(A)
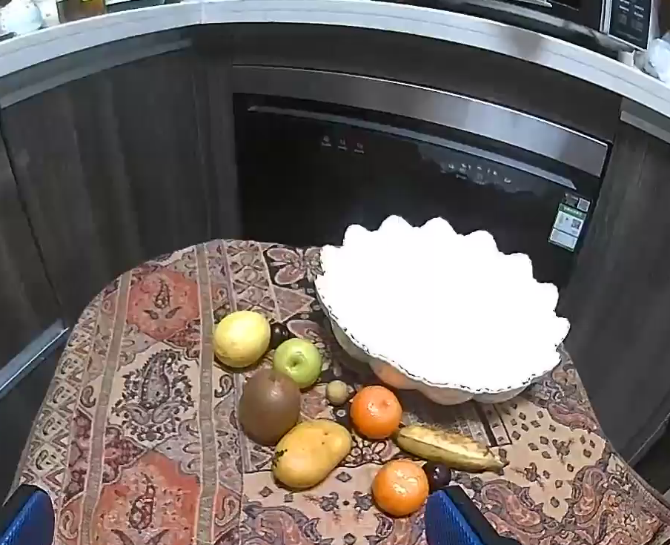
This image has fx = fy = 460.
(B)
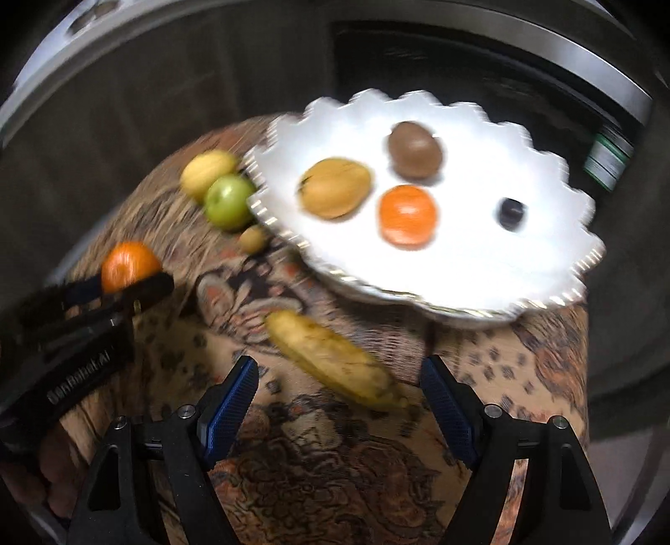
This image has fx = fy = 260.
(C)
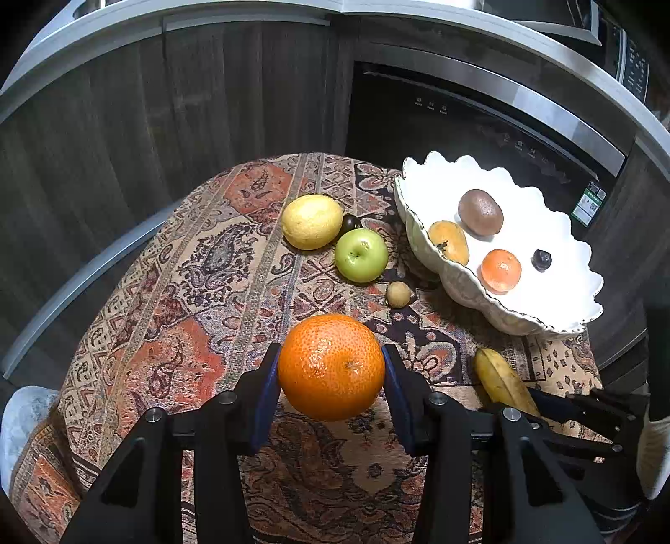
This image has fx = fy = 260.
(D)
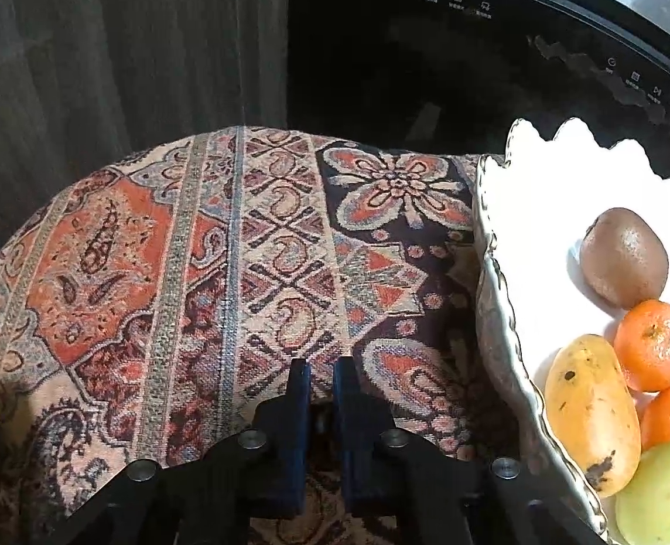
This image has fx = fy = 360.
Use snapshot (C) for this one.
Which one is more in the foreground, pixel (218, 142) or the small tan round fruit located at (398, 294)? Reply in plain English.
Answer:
Pretty sure it's the small tan round fruit located at (398, 294).
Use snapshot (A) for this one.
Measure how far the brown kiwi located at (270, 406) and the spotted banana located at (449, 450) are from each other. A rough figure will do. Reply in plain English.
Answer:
~0.16m
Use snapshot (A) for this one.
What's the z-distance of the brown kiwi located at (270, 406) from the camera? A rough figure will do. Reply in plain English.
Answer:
It's roughly 0.35m from the lens.
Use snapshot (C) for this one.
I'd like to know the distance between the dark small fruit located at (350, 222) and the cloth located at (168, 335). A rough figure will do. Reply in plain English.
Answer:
Close to 0.21m.
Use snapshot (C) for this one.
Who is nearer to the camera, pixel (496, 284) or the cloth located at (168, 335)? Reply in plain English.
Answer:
Should be the cloth located at (168, 335).
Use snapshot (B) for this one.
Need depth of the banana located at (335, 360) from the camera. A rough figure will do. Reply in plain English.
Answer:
Depth: 0.13m.
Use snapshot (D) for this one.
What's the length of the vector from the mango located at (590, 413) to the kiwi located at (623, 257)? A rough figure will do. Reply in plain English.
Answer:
About 0.09m apart.
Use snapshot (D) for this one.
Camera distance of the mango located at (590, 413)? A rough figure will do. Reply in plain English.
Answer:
Roughly 0.10m from the viewpoint.
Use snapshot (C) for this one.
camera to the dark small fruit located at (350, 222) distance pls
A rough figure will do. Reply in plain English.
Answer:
It's roughly 0.26m from the lens.
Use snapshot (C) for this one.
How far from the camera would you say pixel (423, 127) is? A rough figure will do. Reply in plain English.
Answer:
The camera is 0.44m from pixel (423, 127).
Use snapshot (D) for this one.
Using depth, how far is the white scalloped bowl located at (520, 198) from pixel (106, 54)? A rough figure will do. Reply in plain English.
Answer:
0.35m or so.
